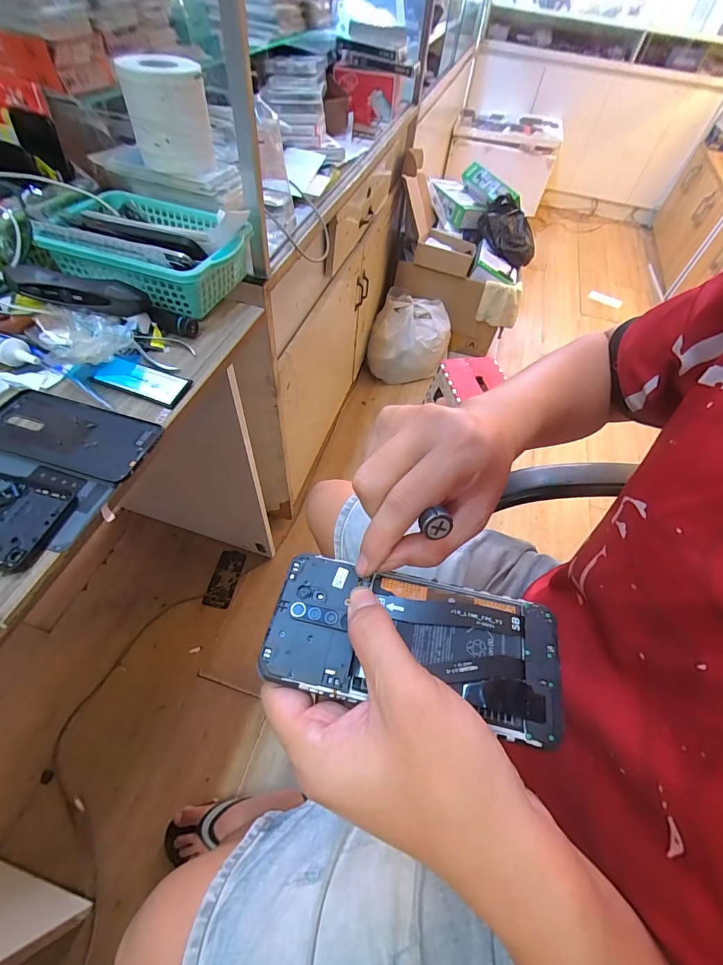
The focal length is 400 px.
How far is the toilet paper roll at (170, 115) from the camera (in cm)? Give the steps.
Opposite edges: (158, 54), (177, 176)
Physical size parallel to the image plane ≈ 15.8 cm
Apparent size = sqrt((177 - 158)^2 + (176 - 54)^2) = 123 px
Distance = focal length * physical size / apparent size = 400 * 15.8 / 123 = 51.4 cm
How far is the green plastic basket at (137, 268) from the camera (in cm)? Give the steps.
Opposite edges: (33, 222), (230, 293)
Physical size parallel to the image plane ≈ 27.5 cm
Apparent size = sqrt((230 - 33)^2 + (293 - 222)^2) = 209 px
Distance = focal length * physical size / apparent size = 400 * 27.5 / 209 = 52.6 cm
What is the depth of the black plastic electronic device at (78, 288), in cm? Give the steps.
Opposite edges: (5, 277), (152, 305)
Physical size parallel to the image plane ≈ 16.8 cm
Apparent size = sqrt((152 - 5)^2 + (305 - 277)^2) = 150 px
Distance = focal length * physical size / apparent size = 400 * 16.8 / 150 = 44.8 cm
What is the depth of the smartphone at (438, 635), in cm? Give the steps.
Opposite edges: (273, 613), (560, 682)
Physical size parallel to the image plane ≈ 16.4 cm
Apparent size = sqrt((560 - 273)^2 + (682 - 613)^2) = 295 px
Distance = focal length * physical size / apparent size = 400 * 16.4 / 295 = 22.2 cm
